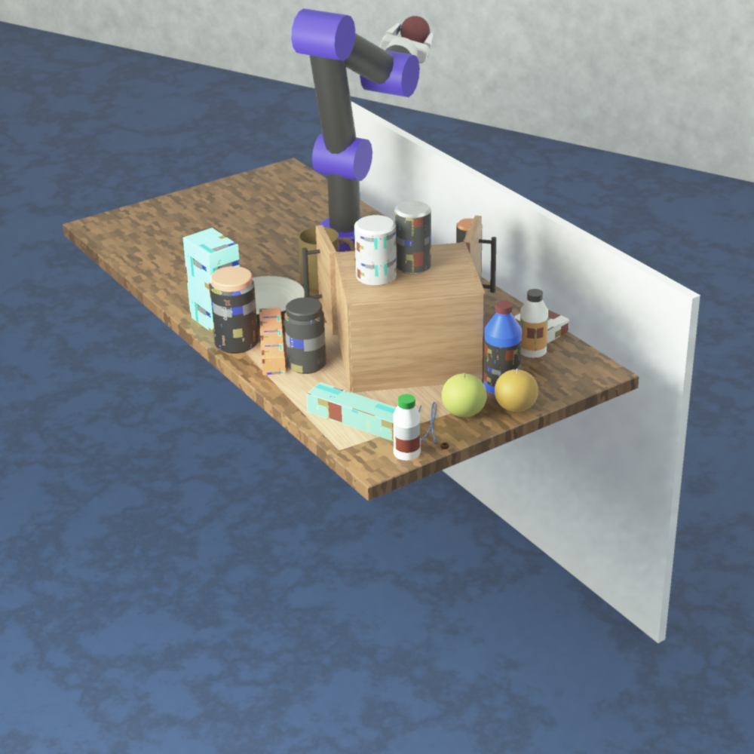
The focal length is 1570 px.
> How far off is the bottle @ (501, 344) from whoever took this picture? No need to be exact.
about 2.8 m
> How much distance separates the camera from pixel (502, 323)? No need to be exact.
about 2.8 m
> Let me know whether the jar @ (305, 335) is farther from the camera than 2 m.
yes
